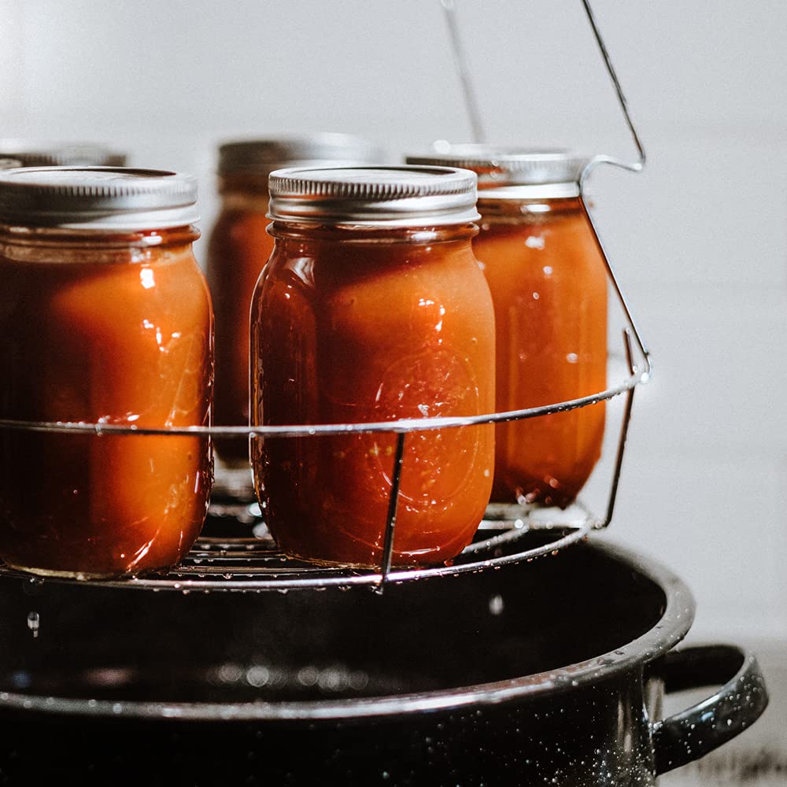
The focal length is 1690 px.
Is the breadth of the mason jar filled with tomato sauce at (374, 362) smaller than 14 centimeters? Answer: Yes.
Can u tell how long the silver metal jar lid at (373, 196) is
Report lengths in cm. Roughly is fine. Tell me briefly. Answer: 7 centimeters end to end.
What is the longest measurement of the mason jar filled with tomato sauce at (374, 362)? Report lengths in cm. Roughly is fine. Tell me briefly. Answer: It measures roughly 13 centimeters.
